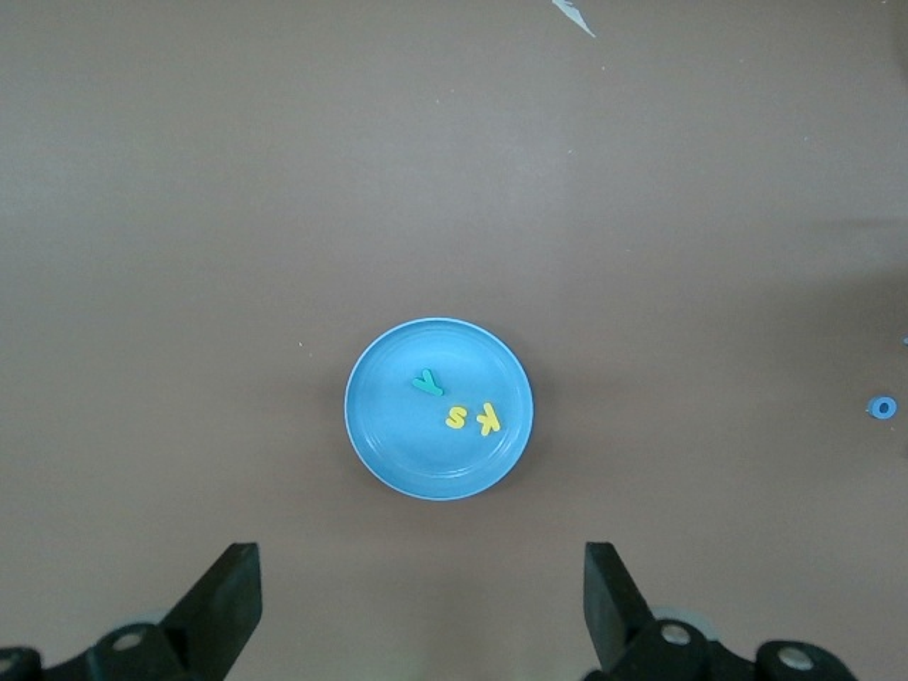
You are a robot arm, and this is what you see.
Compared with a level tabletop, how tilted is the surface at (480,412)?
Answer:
7 degrees
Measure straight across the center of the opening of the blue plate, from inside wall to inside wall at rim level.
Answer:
18.7 cm
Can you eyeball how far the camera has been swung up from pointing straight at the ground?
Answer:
9 degrees
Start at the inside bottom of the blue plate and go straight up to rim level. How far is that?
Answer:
1.8 cm
